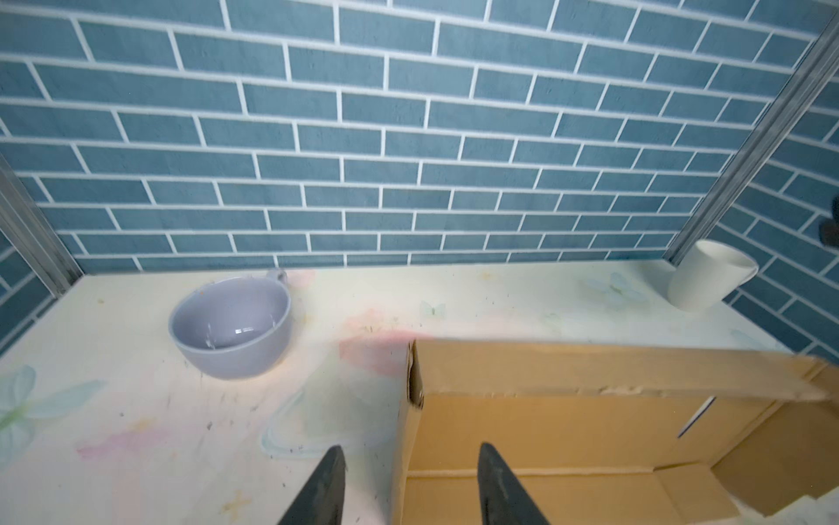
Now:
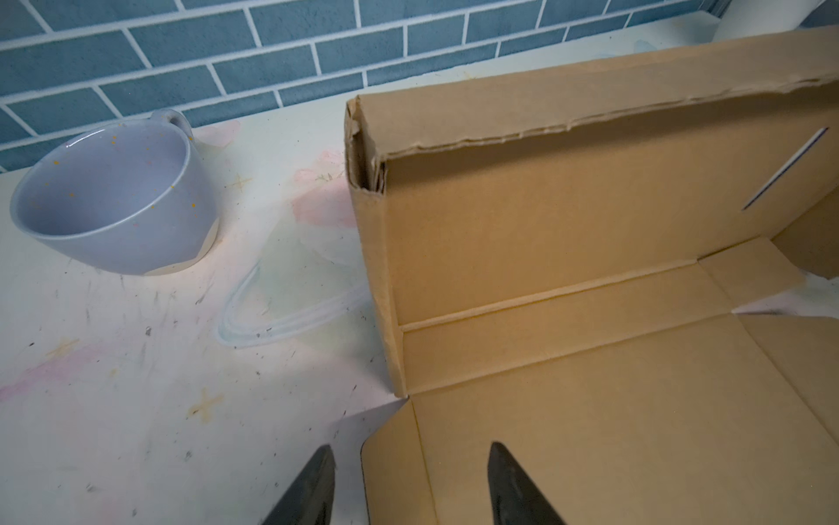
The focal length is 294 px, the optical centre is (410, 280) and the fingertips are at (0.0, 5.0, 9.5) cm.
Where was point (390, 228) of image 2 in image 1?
[420, 425]
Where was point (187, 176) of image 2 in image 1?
[283, 322]
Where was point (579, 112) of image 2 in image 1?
[524, 385]
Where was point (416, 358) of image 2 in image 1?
[412, 504]
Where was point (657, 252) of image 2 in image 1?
[615, 457]
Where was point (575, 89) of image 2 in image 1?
[527, 365]
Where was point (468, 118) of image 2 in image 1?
[470, 374]
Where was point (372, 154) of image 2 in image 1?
[420, 388]
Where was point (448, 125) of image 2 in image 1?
[456, 379]
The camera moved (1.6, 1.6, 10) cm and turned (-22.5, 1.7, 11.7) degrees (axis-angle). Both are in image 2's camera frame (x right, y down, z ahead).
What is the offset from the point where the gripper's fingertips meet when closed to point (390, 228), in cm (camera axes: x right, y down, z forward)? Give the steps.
Match in image 1: (420, 425)
Lens distortion: small, but non-square pixels can throw off triangulation
Depth ≈ 13.9 cm
Right of the camera ≈ -0.9 cm
Down from the camera ≈ -2.3 cm
From the fingertips = (right, down, depth) − fingertips = (-0.9, -2.3, 13.9) − (0.0, 5.0, 9.5) = (-0.9, -7.3, 4.4) cm
Would the fingertips close on that exact spot? no
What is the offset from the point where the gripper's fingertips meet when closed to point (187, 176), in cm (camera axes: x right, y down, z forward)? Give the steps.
Match in image 1: (283, 322)
Lens distortion: small
With the camera's turn undone = (283, 322) rotated by (22.5, -1.7, -11.7) degrees = (271, 232)
Parallax in x = 271 − 187 = 84 px
Pixels from centre = 271 − 410 = -139 px
Depth = (focal length × move right − pixels from centre × move ahead) / parallax = (294 × 1.6 − (-139) × 10) / 84 = (470.4 − (-1390)) / 84 = 1860.4 / 84 = 22.1 cm
Right of the camera ≈ -16.7 cm
Down from the camera ≈ -7.4 cm
From the fingertips = (right, down, depth) − fingertips = (-16.7, -7.4, 22.1) − (0.0, 5.0, 9.5) = (-16.7, -12.4, 12.6) cm
Would the fingertips close on that exact spot? no
